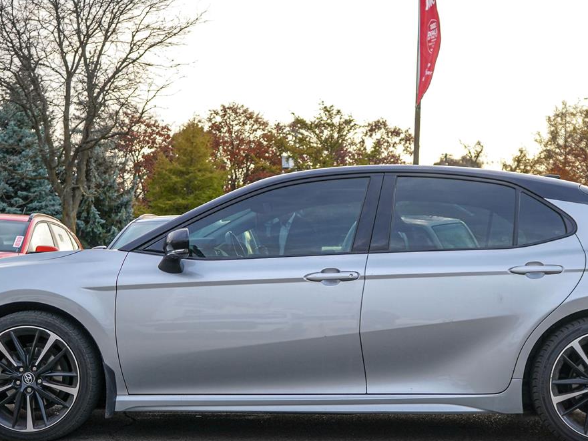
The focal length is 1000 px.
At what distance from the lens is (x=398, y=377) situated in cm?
546

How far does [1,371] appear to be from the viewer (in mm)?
5771

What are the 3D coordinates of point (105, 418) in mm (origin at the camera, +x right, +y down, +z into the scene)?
(-1239, 1303, 6579)

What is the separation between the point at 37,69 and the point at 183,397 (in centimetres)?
2774

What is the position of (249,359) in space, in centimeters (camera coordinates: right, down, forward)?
(-24, 77, 551)

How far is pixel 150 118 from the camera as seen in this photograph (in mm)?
33548

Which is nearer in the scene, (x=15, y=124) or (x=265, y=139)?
(x=15, y=124)

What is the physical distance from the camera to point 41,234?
1227cm

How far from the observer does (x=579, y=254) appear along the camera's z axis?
551 cm

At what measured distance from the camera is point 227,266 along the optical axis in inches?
223

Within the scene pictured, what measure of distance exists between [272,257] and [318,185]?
1.73ft

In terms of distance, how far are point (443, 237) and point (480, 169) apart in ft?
2.20

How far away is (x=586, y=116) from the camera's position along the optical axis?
4538 cm

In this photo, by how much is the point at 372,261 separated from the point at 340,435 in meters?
1.20

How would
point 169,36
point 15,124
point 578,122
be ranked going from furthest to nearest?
point 578,122, point 15,124, point 169,36

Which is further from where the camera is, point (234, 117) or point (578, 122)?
point (234, 117)

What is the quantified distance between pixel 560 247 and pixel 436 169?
2.88ft

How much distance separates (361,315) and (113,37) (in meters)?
27.4

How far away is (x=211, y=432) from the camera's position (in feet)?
20.0

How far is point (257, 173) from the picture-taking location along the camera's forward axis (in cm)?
6212

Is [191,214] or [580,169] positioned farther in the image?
[580,169]

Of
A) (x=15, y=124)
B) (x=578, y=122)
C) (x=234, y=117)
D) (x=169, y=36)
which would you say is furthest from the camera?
(x=234, y=117)

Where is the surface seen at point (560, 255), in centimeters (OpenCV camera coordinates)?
(149, 20, 551)
